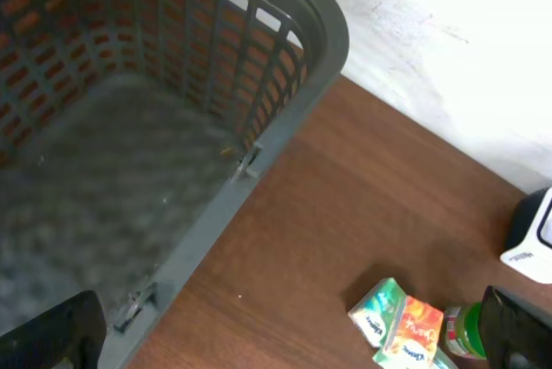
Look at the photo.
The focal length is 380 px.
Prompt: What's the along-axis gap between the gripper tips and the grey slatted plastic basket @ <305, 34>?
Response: 26.2 cm

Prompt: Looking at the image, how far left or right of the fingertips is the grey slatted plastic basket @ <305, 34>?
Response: 0.9 cm right

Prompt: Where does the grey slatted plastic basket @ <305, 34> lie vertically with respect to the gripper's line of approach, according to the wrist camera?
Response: 3.9 cm up

